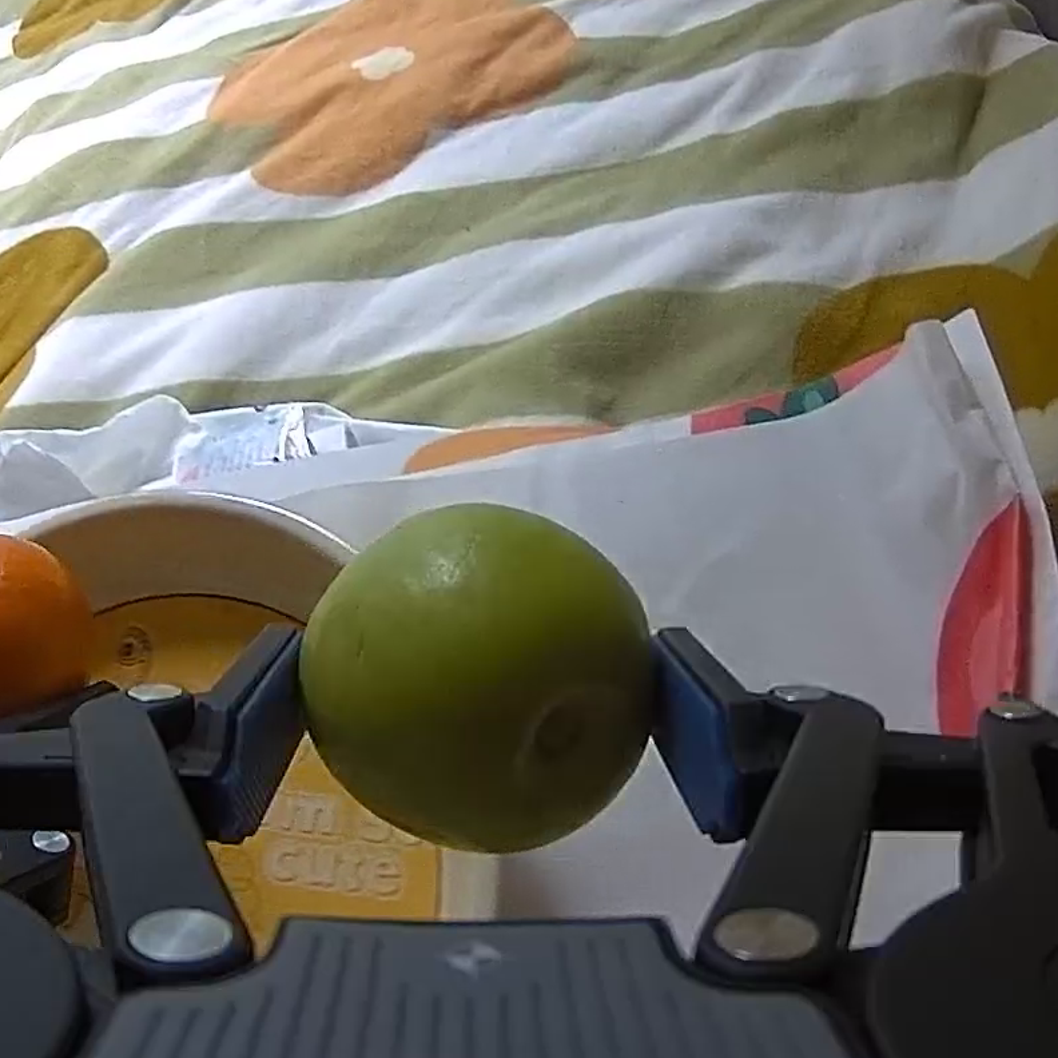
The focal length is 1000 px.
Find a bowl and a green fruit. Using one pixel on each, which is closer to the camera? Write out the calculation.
Bowl: pixel (191, 533), depth ≈ 26.2 cm
Green fruit: pixel (478, 676), depth ≈ 11.2 cm
Comparison: 11.2 < 26.2
Closer: green fruit
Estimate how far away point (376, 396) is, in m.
0.551
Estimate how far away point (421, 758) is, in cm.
11.4
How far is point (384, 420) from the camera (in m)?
0.539
